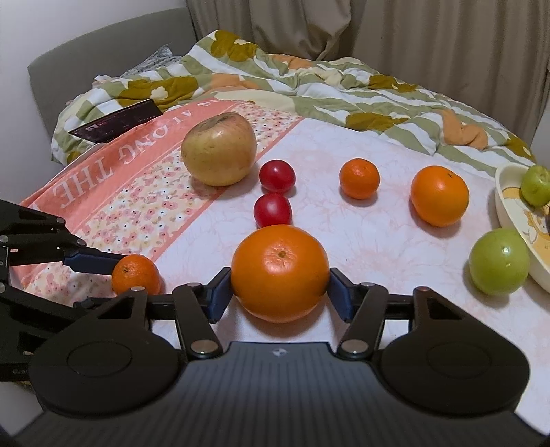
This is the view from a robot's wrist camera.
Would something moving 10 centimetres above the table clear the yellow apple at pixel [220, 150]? yes
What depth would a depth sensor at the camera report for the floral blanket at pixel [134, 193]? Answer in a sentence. The distance from the camera to the floral blanket at pixel [134, 193] is 24.2 centimetres.
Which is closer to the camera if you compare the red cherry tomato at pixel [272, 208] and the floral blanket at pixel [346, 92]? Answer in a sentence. In this photo, of the red cherry tomato at pixel [272, 208] and the floral blanket at pixel [346, 92], the one closer to the camera is the red cherry tomato.
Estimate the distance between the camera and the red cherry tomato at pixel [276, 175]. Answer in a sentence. The red cherry tomato at pixel [276, 175] is at a depth of 22.1 centimetres.
